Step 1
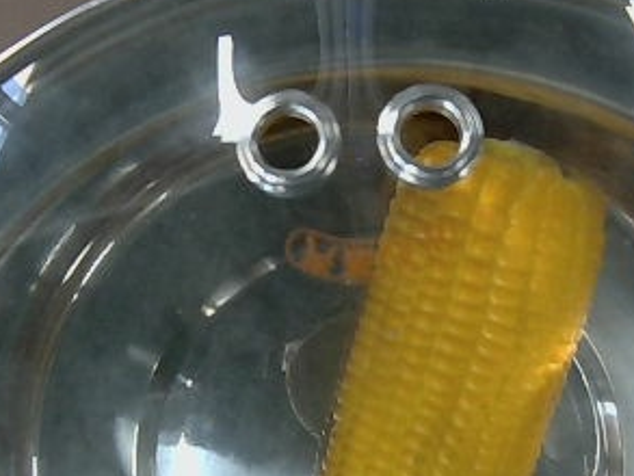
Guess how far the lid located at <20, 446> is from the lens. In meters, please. approx. 0.252 m
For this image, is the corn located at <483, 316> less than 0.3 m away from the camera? yes
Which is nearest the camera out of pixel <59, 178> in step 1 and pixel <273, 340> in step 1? pixel <59, 178> in step 1
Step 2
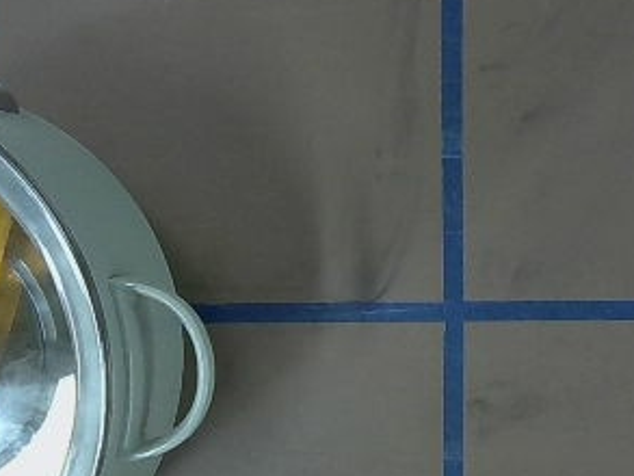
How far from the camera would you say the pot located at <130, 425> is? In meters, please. approx. 0.397 m
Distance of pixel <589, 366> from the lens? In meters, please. approx. 0.490 m
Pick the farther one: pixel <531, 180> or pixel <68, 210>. pixel <531, 180>
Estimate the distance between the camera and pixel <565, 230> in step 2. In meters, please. approx. 0.490 m
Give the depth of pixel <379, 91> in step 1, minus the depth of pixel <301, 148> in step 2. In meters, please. -0.302 m
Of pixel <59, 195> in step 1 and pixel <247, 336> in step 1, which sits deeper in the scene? pixel <247, 336> in step 1
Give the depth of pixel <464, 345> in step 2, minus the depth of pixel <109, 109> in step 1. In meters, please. 0.302 m
